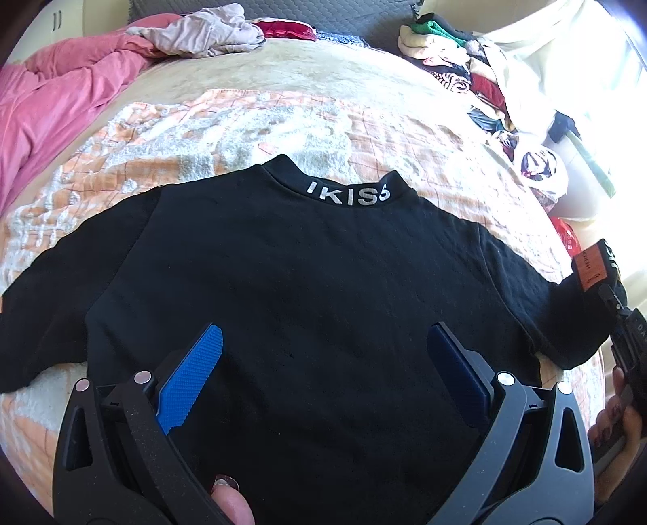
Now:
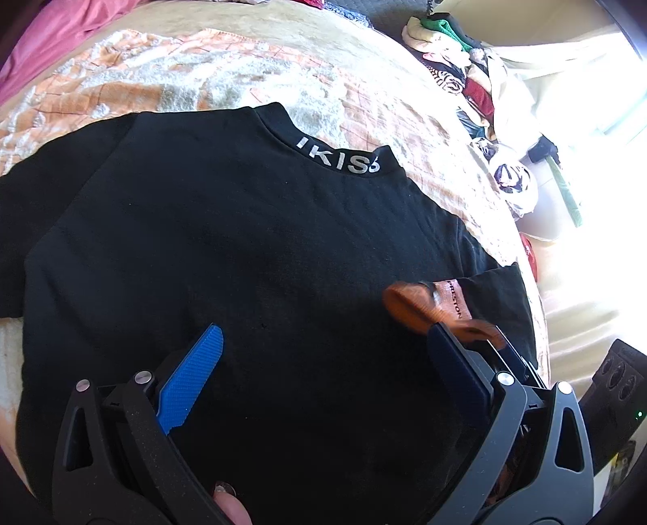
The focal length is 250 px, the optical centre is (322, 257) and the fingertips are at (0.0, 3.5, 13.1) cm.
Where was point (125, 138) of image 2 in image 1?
[155, 210]
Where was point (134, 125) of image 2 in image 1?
[160, 198]
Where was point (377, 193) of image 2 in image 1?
[390, 219]
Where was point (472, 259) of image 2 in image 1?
[498, 263]
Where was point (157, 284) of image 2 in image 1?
[195, 328]
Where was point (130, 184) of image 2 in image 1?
[166, 250]
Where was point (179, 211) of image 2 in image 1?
[208, 268]
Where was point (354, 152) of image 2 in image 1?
[361, 185]
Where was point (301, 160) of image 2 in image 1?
[312, 204]
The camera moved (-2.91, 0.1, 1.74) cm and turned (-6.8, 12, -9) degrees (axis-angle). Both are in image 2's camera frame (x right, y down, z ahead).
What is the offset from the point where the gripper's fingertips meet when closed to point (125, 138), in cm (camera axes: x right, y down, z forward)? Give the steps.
Match in image 1: (155, 210)
Lens distortion: too large to triangulate
Depth ≈ 12.7 cm
Right of the camera ≈ -14.9 cm
Down from the camera ≈ -9.0 cm
From the fingertips = (right, down, depth) - fingertips = (-14.9, -9.0, 12.7) - (0.0, 3.5, 13.1) = (-14.9, -12.5, -0.4) cm
Is that point where the fingertips would close? no
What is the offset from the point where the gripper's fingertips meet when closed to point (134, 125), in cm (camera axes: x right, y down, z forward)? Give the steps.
Match in image 1: (160, 198)
Lens distortion: too large to triangulate
Depth ≈ 13.3 cm
Right of the camera ≈ -14.8 cm
Down from the camera ≈ -10.4 cm
From the fingertips = (right, down, depth) - fingertips = (-14.8, -10.4, 13.3) - (0.0, 3.5, 13.1) = (-14.8, -13.9, 0.2) cm
Is that point where the fingertips would close? no
